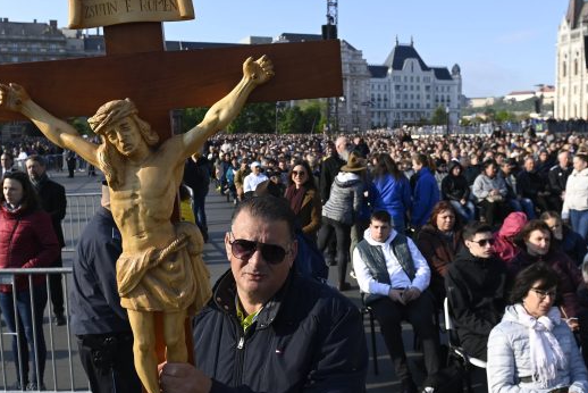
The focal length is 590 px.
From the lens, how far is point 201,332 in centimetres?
206

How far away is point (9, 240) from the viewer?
478 centimetres

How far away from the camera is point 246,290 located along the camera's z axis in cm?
185

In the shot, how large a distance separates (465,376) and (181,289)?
313cm

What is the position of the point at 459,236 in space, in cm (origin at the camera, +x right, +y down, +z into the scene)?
(173, 42, 629)

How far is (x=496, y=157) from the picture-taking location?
46.1ft

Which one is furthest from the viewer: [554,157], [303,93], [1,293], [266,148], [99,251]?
[266,148]

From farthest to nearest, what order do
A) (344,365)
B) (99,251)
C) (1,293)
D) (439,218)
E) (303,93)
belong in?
1. (439,218)
2. (1,293)
3. (99,251)
4. (303,93)
5. (344,365)

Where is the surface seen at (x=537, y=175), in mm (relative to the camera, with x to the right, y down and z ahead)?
(4811, -425, 11851)

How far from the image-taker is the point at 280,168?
14660 millimetres

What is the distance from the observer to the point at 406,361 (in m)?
4.91

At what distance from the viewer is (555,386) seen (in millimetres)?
3489

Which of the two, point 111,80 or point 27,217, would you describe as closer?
point 111,80

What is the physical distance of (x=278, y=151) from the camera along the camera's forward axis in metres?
21.5

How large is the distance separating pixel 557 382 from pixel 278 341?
2410 mm

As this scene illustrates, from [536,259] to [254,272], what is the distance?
155 inches

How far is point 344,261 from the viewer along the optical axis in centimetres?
787

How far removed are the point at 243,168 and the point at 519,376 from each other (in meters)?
11.3

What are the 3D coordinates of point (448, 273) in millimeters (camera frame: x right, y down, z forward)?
(1204, 593, 4680)

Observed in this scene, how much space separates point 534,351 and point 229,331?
2289 millimetres

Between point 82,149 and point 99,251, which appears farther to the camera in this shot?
point 99,251

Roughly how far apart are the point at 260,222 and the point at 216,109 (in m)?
0.41

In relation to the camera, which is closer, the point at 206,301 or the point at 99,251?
the point at 206,301
